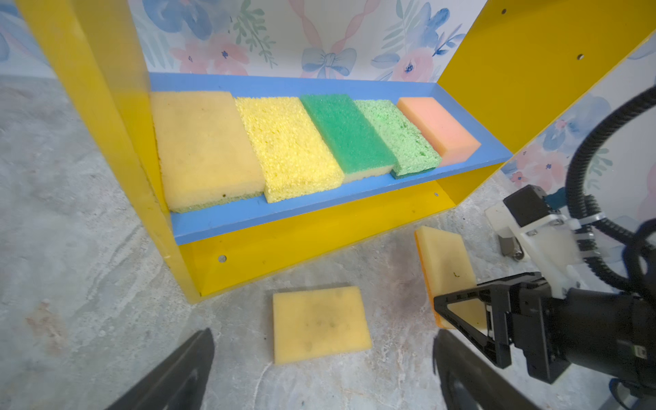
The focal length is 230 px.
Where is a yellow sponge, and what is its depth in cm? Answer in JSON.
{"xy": [208, 160], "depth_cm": 18.0}
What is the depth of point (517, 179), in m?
0.684
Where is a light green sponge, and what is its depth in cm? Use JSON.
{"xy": [418, 158], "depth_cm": 26.1}
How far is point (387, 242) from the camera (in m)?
0.390
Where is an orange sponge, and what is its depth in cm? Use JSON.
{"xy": [447, 135], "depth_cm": 29.0}
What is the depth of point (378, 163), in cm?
23.9
